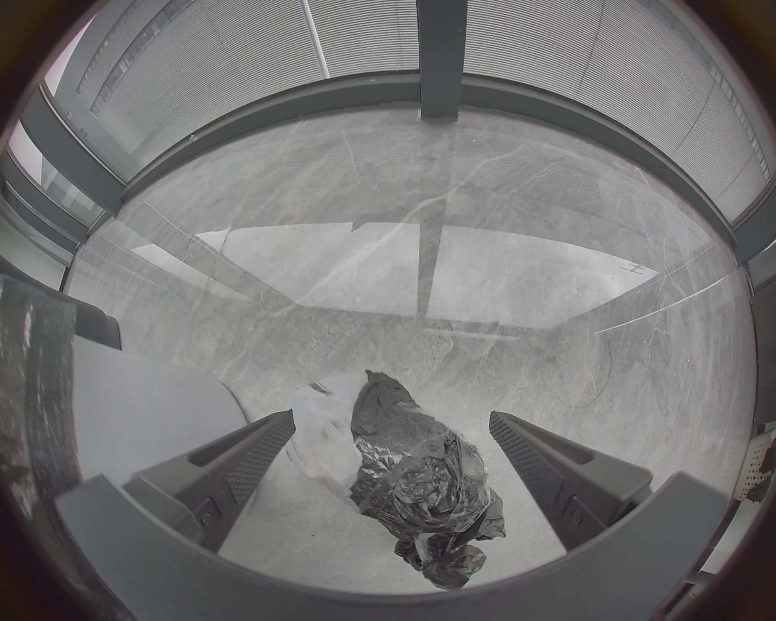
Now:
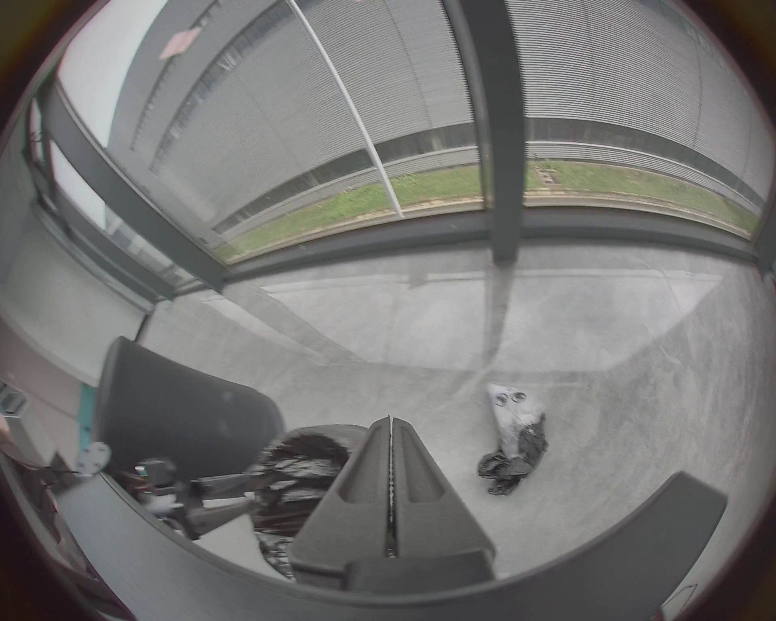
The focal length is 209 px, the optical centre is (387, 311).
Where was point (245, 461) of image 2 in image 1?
out of view
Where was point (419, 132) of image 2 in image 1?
out of view
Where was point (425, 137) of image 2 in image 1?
out of view
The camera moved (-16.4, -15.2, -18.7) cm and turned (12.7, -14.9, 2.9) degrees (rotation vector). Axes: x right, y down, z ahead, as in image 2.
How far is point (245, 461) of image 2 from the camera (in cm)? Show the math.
In image 1: out of view, so can't triangulate
Depth by eye ≈ 33.5 cm
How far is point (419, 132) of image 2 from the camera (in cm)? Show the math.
In image 1: out of view, so can't triangulate
Depth by eye ≈ 38.7 cm
